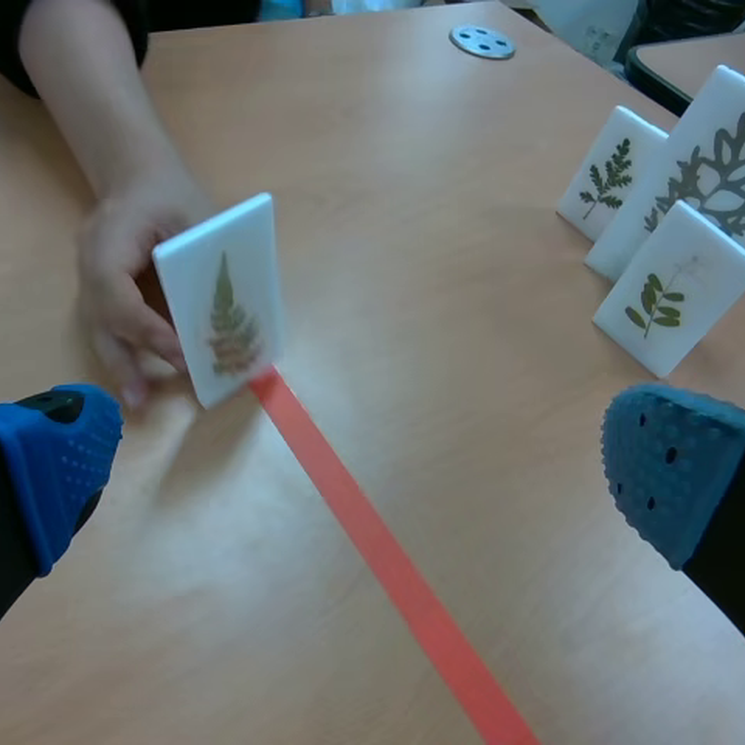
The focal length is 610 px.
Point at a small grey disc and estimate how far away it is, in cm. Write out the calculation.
Position in the image: (483, 38)
Endpoints: (449, 34), (514, 50)
Size in pixels = sqrt((514 - 449)**2 + (50 - 34)**2) = 67 px
Actual size ~ 7.4 cm
Depth = focal length * actual size / size in pixels = 610 * 7.4 / 67 = 67.4 cm
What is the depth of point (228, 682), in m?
0.249
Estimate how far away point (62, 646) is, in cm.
24.8
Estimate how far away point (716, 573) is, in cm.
8.5
